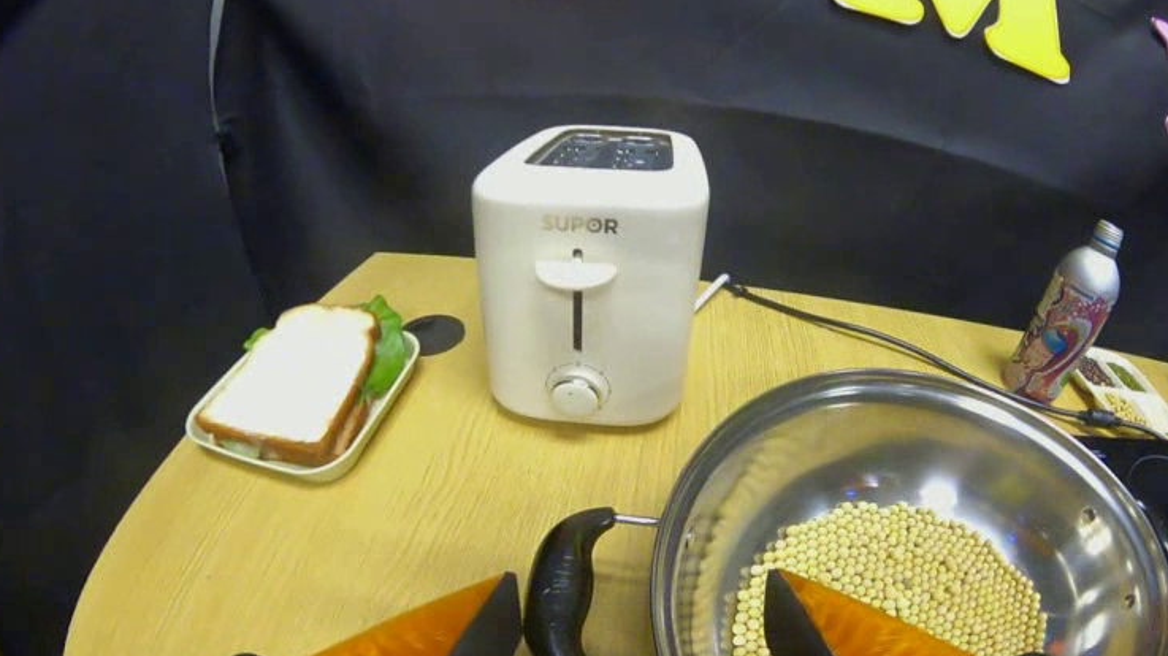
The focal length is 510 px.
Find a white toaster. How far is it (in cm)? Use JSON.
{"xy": [595, 195], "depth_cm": 21.1}
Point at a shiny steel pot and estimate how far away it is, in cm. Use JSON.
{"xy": [885, 438], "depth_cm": 26.0}
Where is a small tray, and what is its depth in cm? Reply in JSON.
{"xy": [335, 469], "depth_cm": 22.7}
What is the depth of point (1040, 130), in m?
0.441
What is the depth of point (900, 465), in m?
0.263
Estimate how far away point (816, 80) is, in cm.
44.1
